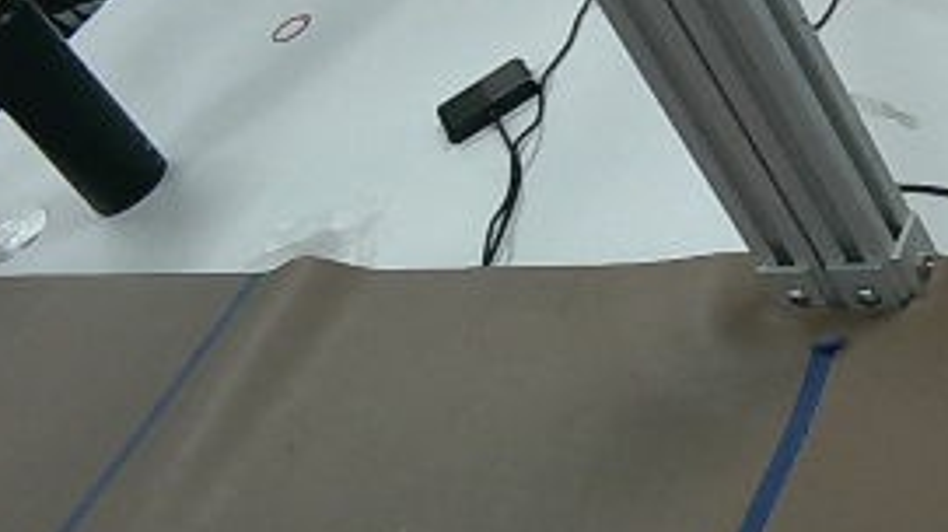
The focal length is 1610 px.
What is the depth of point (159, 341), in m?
0.908
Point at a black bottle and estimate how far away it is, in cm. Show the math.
Pixel: (5, 40)
Edges: (6, 111), (76, 53)
Size in pixels = √((76 - 6)² + (111 - 53)²) = 91 px
True size ≈ 6.9 cm
Distance = focal length · true size / size in pixels = 1610 · 6.9 / 91 = 122.1 cm
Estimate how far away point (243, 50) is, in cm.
146.0
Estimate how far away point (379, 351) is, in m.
0.799
